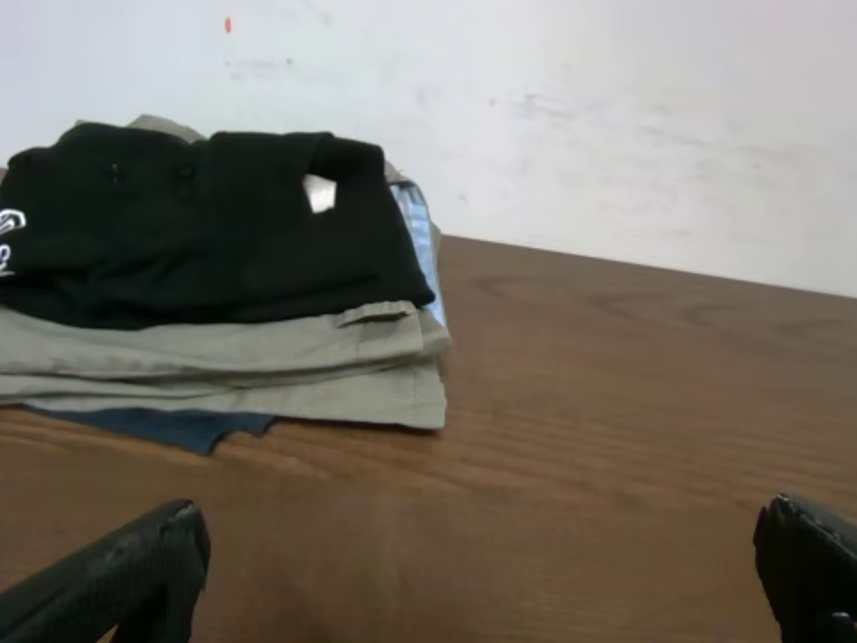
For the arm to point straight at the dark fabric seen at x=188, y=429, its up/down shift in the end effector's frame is 0.119 m down.
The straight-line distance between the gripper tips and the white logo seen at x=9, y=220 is 0.323 m.
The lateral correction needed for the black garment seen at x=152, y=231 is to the left.
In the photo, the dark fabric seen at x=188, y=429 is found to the left of the gripper.
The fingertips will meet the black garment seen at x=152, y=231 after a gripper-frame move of 0.183 m to the left, 0.022 m down and 0.237 m forward.
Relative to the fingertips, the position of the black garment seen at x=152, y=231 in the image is higher.
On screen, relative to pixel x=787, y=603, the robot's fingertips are higher.
